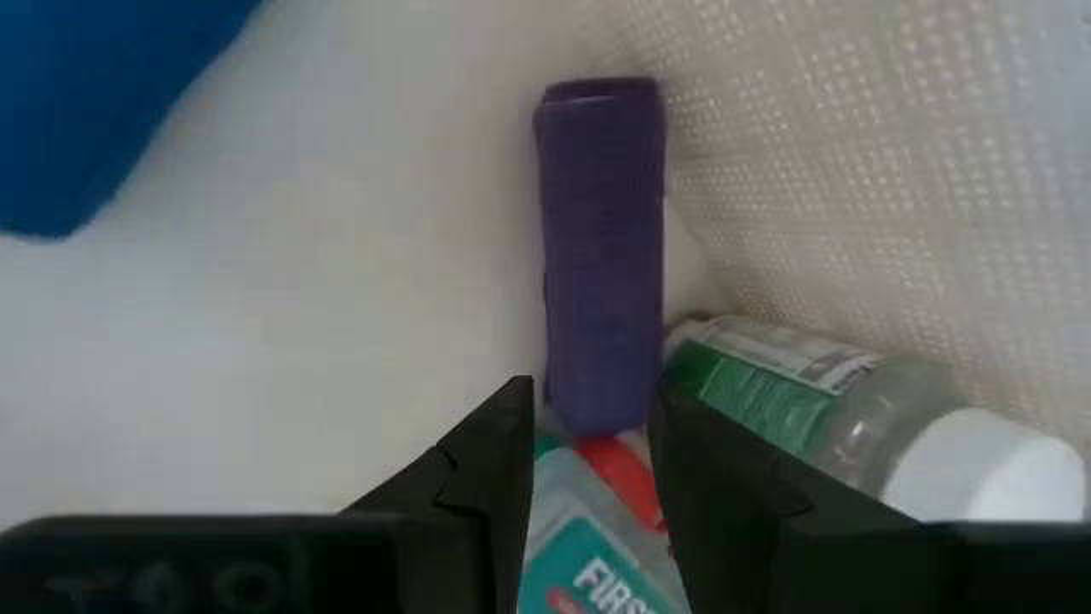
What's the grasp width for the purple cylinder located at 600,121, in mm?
34

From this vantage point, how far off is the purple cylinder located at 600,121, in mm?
150

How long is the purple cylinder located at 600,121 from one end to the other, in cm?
10.3

